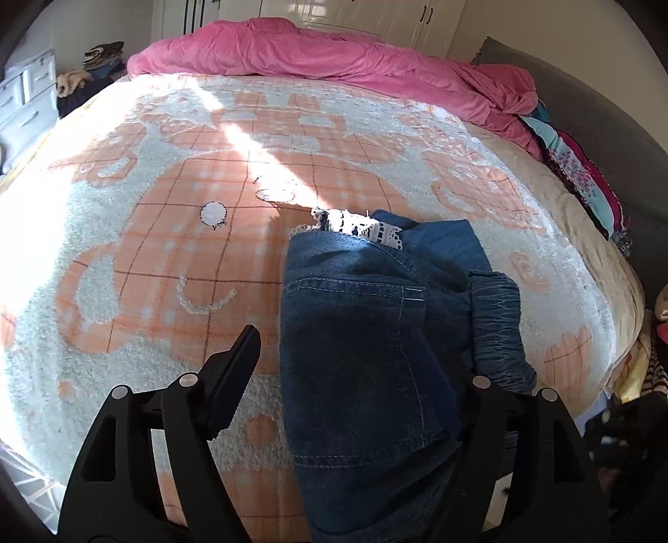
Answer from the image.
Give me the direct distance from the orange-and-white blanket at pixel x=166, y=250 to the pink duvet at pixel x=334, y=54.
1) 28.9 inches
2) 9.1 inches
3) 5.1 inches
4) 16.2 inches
1

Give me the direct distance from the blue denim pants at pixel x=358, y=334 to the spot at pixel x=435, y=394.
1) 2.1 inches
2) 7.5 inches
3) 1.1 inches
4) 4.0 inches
1

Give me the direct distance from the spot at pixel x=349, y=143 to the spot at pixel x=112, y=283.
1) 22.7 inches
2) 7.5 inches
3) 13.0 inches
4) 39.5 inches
3

